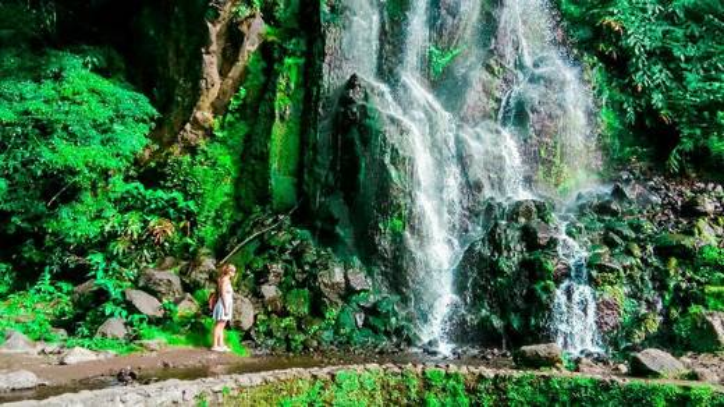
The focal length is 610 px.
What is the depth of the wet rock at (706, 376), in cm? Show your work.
Opposite edges: (692, 372), (719, 377)
True size ~ 30.2 cm
Size in pixels = sqrt((719 - 692)**2 + (377 - 372)**2) = 27 px
Depth = focal length * true size / size in pixels = 610 * 30.2 / 27 = 682.3 cm
